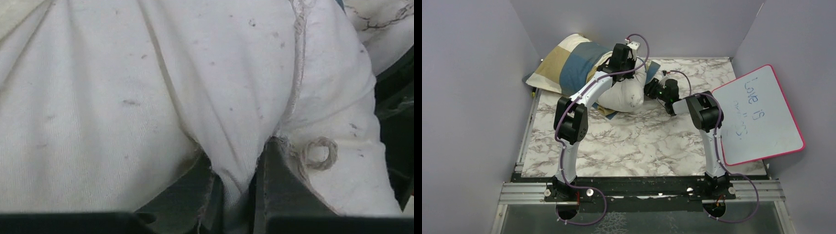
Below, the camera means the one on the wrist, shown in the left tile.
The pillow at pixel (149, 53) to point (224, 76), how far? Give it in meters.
around 0.029 m
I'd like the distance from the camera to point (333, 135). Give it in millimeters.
around 139 mm
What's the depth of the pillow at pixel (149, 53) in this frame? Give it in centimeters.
around 13.1 cm
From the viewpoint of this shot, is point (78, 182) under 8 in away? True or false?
true
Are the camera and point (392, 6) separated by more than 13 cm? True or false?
true
